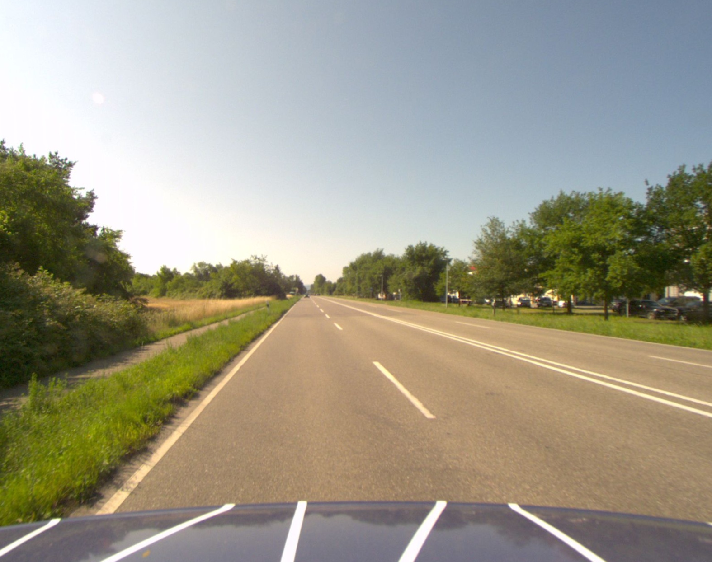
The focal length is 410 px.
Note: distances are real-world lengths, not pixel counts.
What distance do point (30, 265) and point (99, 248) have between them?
1745 cm

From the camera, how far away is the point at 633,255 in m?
31.5

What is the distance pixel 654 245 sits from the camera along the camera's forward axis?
3101 centimetres

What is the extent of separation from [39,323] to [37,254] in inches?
426

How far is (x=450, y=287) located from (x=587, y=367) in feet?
155

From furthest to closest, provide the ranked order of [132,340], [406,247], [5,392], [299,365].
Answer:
[406,247], [132,340], [299,365], [5,392]

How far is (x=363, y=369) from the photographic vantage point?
8827mm

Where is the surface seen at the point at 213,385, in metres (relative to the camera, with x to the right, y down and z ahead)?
(-2.67, 1.93, 7.21)

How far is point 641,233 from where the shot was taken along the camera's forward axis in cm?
2962

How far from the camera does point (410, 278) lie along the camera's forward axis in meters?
72.0

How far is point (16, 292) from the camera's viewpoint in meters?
9.44

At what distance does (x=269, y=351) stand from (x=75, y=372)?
491cm

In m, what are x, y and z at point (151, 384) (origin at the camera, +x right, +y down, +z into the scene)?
(-3.45, 1.73, 6.40)

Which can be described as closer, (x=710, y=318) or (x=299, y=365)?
(x=299, y=365)

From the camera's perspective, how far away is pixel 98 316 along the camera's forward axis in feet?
34.4

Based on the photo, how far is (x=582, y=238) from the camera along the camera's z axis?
99.4ft

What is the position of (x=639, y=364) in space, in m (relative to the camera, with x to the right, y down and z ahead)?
(6.42, 1.98, 10.43)

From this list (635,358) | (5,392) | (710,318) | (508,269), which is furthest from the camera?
(508,269)

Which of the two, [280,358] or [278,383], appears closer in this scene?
[278,383]

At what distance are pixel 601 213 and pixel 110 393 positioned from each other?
3242 centimetres

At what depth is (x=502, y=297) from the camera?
4398cm

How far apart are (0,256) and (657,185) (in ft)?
136

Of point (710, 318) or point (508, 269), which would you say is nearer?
point (710, 318)
